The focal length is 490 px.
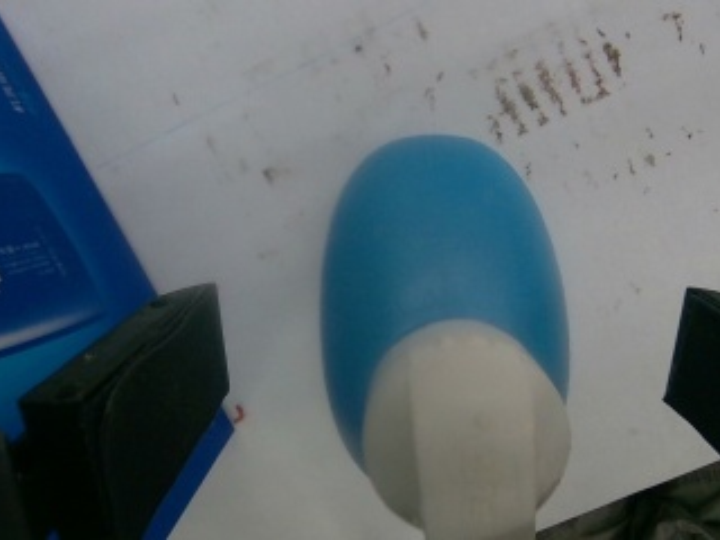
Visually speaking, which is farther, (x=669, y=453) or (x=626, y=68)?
(x=669, y=453)

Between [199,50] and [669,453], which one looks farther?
[669,453]

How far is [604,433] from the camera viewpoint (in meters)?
0.272

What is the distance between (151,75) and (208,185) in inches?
2.31

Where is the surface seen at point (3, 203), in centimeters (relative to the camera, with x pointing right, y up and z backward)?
(-13.6, 2.5, -19.4)

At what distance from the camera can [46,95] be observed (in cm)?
24.9

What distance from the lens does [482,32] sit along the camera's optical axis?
0.760ft

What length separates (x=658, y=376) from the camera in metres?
0.264

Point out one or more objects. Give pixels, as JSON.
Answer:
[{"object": "blue bottle", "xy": [442, 280]}]

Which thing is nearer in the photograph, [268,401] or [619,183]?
[619,183]

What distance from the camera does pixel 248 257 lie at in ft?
0.860

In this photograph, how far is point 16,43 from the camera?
0.806ft

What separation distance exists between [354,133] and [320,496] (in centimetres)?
20.8

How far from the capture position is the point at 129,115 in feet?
0.822

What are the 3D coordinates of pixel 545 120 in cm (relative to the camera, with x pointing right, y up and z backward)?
(9.3, 7.5, -23.8)

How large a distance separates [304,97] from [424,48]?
0.207 ft

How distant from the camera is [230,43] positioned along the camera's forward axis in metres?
0.240

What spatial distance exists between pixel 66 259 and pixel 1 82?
0.279 ft
